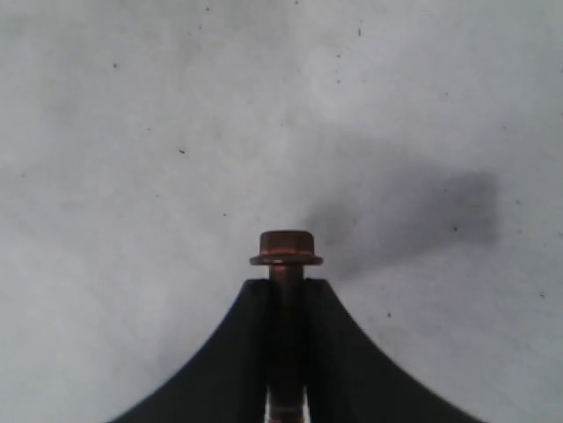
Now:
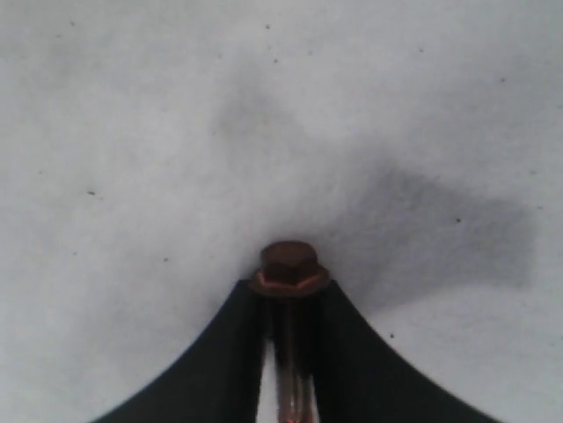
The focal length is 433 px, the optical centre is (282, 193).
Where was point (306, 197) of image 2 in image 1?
[341, 187]
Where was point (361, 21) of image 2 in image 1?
[406, 65]
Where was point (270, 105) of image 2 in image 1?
[328, 112]
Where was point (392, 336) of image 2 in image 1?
[389, 314]
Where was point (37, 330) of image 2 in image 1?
[110, 252]
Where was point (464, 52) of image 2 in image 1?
[477, 101]
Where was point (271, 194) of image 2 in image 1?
[315, 180]
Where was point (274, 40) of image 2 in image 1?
[340, 67]
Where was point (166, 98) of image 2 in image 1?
[254, 93]
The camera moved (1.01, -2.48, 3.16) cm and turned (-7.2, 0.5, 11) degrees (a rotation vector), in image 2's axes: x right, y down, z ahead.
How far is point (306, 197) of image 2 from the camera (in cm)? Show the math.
In image 1: (341, 187)
Lens distortion: small
Corrected for the turn = (341, 187) rotated by (7.2, -0.5, -11) degrees = (330, 122)
Disparity in y = 122 - 197 = -75 px
Pixels from centre = 122 - 193 = -71 px
Depth = (focal length × move down - pixels from centre × move ahead) / disparity = (433 × (-2.48) - (-71) × 3.16) / (-75) = (-1073.84 - (-224.36)) / (-75) = -849.48 / (-75) = 11.3 cm
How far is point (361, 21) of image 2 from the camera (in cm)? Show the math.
In image 1: (406, 65)
Lens distortion: small
Corrected for the turn = (406, 65) rotated by (7.2, -0.5, -11) degrees = (375, -19)
Disparity in y = -19 - 21 = -40 px
Pixels from centre = -19 - 193 = -212 px
Depth = (focal length × move down - pixels from centre × move ahead) / disparity = (433 × (-2.48) - (-212) × 3.16) / (-40) = (-1073.84 - (-669.92)) / (-40) = -403.92 / (-40) = 10.1 cm
